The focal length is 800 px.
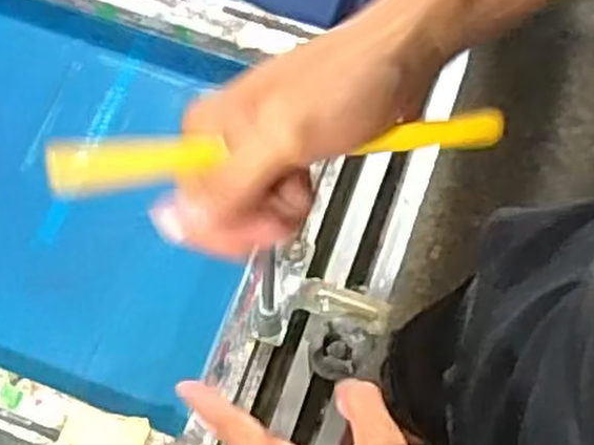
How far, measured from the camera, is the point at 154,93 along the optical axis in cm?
66.7

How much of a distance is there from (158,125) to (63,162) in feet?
1.159

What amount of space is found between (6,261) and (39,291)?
0.121ft

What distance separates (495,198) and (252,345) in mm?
1091

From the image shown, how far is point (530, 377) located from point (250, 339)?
18.9cm

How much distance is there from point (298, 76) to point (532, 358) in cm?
27.9

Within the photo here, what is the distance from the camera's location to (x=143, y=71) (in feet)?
2.221

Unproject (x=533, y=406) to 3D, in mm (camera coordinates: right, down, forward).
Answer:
(139, 111, 493)

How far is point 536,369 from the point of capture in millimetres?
499

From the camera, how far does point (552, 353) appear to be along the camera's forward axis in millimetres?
492

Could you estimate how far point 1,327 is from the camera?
0.592 meters

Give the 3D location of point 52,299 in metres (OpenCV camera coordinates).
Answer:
(-0.193, 0.061, 0.611)

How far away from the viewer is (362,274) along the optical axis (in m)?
0.607

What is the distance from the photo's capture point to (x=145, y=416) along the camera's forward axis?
0.559 meters

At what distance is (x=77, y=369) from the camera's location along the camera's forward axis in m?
0.583

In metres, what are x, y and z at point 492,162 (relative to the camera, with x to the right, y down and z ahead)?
(0.365, -0.112, 1.584)

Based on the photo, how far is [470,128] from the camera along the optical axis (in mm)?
328
